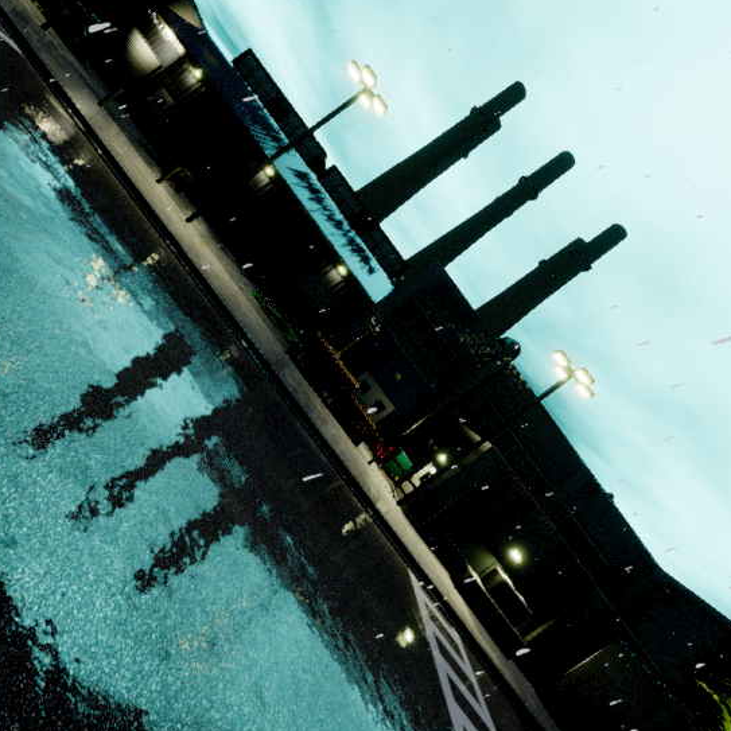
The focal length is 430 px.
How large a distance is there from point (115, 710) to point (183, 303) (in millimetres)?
9230

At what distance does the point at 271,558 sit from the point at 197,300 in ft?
26.9

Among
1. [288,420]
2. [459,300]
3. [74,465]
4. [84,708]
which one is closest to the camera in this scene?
[84,708]

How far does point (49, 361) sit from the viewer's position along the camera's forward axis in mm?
4718

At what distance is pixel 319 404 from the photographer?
723 inches

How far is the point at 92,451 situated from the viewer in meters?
4.46

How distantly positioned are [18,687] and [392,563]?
37.7ft

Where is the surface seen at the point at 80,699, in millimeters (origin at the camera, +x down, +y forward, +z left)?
(2197, 2929, 1893)

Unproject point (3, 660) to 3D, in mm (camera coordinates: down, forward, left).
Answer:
(1780, 2657, 2202)

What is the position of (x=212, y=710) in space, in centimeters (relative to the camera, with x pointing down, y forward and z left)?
(296, 386, 133)

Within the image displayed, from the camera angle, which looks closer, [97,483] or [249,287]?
[97,483]

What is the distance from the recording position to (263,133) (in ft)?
93.7

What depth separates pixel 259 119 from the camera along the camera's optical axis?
2971cm

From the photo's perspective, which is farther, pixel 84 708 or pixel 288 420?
pixel 288 420

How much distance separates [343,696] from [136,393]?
4.93 meters

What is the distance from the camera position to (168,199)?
58.0 ft

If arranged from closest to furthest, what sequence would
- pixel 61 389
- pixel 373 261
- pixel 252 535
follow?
1. pixel 61 389
2. pixel 252 535
3. pixel 373 261

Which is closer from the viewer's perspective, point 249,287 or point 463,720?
point 463,720

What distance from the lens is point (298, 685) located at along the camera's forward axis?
5.20m

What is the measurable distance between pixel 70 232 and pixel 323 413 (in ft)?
38.5

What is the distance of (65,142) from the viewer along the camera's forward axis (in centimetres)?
1057

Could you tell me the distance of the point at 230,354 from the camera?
11.8 metres

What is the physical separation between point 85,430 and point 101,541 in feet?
4.26
